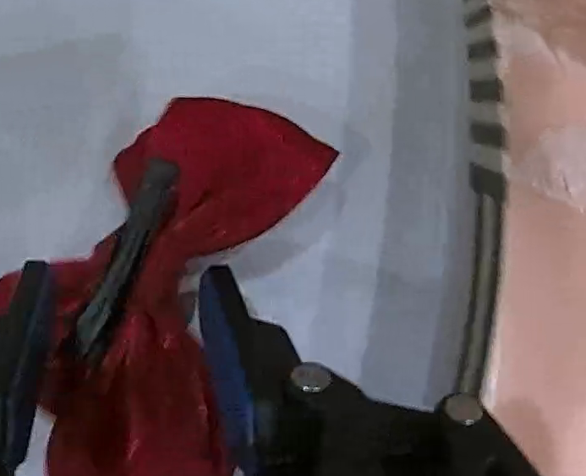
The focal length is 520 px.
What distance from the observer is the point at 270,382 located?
3.38 inches

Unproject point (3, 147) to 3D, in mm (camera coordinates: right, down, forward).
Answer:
(-100, -30, 158)

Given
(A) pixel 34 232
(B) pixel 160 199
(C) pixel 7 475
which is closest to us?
(C) pixel 7 475

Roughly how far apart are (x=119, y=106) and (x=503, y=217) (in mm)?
123

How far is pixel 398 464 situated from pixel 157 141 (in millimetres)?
98

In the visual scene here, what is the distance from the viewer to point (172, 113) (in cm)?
13.4

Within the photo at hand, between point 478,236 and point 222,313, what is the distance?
0.06 metres

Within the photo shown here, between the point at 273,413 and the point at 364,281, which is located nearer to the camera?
the point at 273,413

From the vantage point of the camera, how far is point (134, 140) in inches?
5.69

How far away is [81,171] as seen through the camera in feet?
0.50

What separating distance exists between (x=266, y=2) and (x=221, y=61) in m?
0.03

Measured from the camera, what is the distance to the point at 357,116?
154 mm

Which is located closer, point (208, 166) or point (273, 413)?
point (273, 413)

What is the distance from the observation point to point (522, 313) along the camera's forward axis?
5.33 inches

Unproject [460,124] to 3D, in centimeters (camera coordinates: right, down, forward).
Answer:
(4.8, -2.9, 13.9)

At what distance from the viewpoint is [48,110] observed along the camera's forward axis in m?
0.16

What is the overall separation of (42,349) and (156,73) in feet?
0.35

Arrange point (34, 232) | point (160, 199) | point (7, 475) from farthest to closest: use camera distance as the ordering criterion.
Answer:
point (34, 232), point (160, 199), point (7, 475)

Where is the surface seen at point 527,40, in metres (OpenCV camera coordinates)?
(0.089, -0.063, 0.164)

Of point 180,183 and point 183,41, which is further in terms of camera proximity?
point 183,41

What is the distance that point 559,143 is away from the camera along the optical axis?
5.92 inches

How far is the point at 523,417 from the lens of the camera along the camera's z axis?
12.6 centimetres

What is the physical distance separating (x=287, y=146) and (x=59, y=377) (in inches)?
3.19
